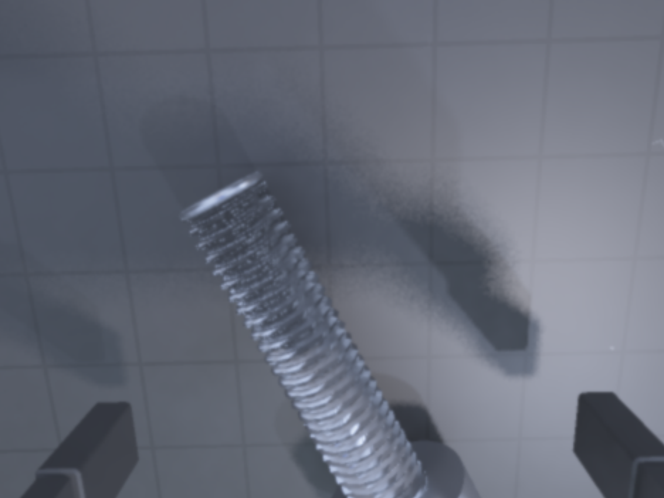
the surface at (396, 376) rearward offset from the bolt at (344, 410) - 1.1 in
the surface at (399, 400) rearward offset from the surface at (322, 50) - 0.8 in
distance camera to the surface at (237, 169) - 5.4 in
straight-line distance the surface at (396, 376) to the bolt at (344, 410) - 1.2 in
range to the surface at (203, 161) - 5.4 in
